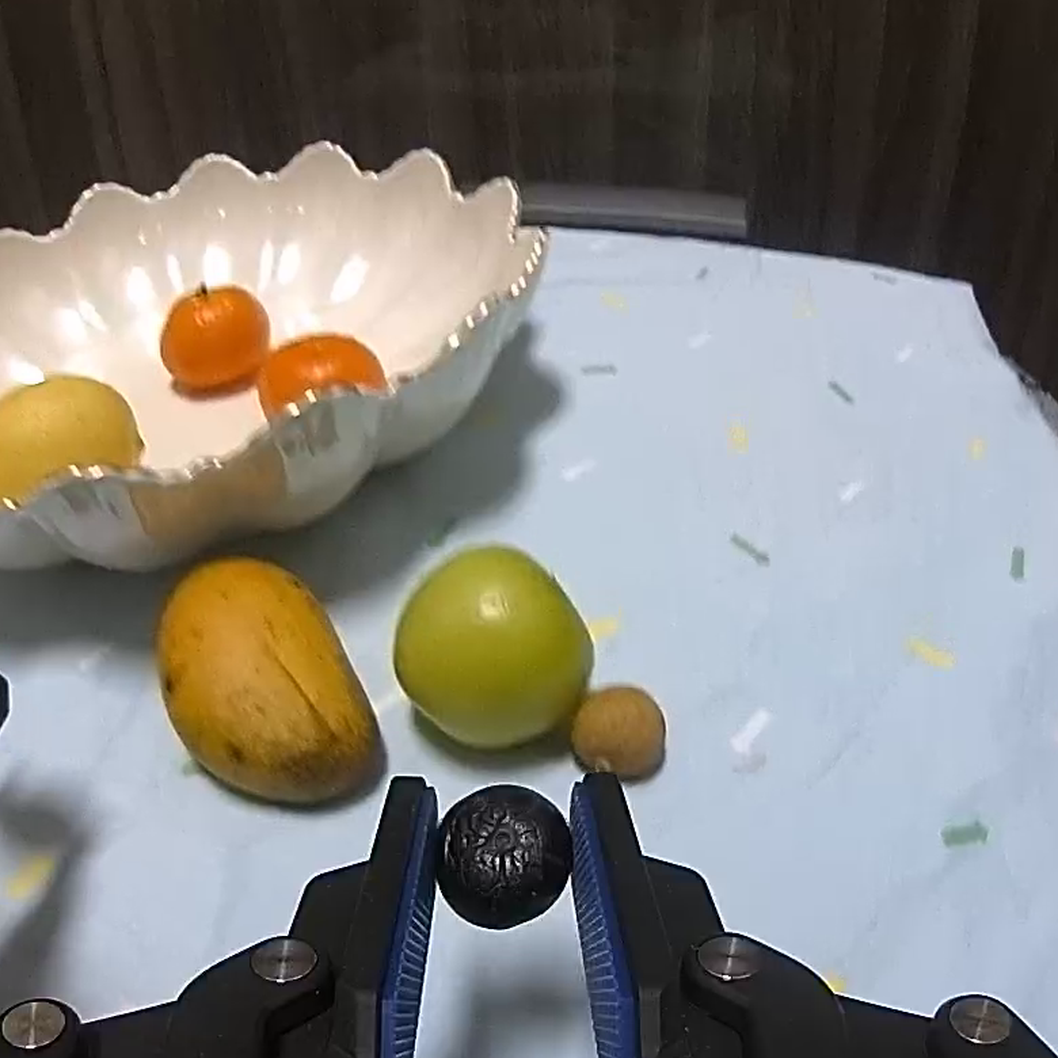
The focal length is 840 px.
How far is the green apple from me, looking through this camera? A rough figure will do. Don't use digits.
One hundred eighty-five millimetres
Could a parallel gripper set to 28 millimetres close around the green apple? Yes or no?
No
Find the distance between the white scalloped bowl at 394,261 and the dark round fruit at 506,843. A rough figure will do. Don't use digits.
Three hundred seventeen millimetres
